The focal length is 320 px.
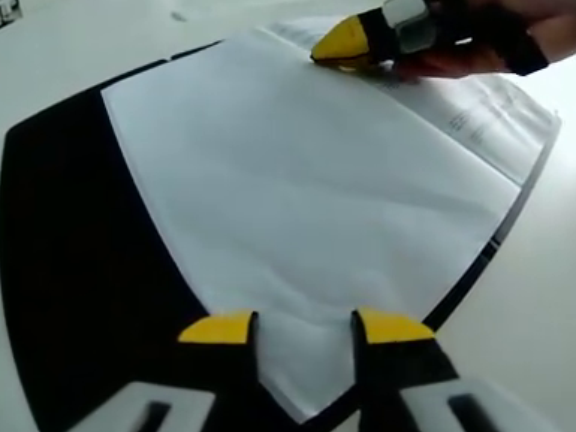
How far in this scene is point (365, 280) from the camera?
0.463 feet

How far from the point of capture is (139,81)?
0.25m

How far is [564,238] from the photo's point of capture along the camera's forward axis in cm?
15.5

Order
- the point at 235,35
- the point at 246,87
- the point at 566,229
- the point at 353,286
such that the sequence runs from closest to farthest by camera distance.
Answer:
the point at 353,286
the point at 566,229
the point at 246,87
the point at 235,35

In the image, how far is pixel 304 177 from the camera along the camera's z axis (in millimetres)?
178

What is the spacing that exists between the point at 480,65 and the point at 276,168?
0.17 metres

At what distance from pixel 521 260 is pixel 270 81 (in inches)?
8.81

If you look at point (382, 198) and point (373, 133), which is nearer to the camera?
point (382, 198)

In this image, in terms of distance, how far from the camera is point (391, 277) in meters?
0.14

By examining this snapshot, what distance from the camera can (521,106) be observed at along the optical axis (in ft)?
0.75

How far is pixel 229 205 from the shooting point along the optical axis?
16.6 centimetres

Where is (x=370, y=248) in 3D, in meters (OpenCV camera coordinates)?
(0.040, 0.017, 0.150)

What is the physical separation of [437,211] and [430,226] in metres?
0.01

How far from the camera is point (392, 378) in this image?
0.07 meters

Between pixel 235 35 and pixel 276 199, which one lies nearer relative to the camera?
pixel 276 199

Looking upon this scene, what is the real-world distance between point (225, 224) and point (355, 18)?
0.17 m

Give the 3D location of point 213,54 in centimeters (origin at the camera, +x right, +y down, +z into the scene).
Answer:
(-7.5, -15.4, 27.1)

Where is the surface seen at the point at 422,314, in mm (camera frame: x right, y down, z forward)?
(60, 47, 131)

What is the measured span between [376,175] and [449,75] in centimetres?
12.2

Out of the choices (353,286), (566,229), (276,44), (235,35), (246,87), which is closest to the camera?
(353,286)

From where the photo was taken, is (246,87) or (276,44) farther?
(276,44)

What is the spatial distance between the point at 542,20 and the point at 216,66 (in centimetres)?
27.9

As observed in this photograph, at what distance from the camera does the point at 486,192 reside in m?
0.17
